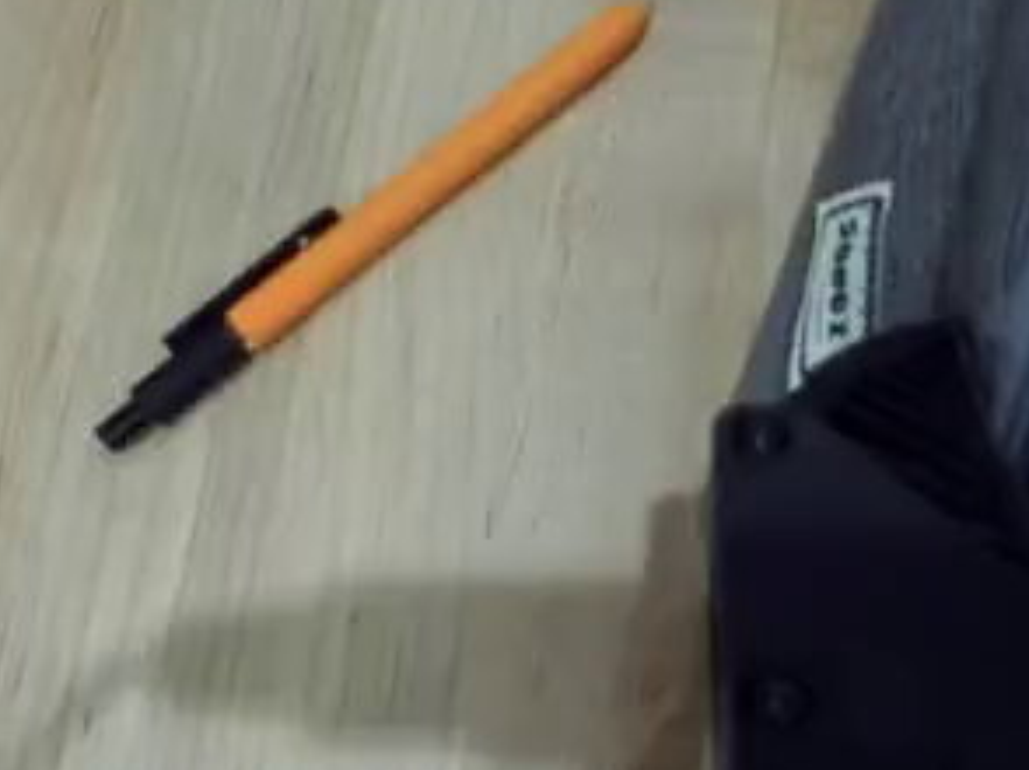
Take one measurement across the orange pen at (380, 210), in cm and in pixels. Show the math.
Real span ≈ 14.5 cm
Opposite edges: (98, 437), (639, 4)
Apparent span = √((639 - 98)² + (437 - 4)²) = 693 px
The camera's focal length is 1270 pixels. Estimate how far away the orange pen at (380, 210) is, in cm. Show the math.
Distance from the camera = focal length · real span / apparent span = 1270 · 14.5 / 693 = 26.6 cm
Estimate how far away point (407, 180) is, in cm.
27.0
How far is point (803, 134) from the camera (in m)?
0.286
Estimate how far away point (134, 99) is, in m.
0.283
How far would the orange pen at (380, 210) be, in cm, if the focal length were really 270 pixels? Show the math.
Distance from the camera = focal length · real span / apparent span = 270 · 14.5 / 693 = 5.6 cm
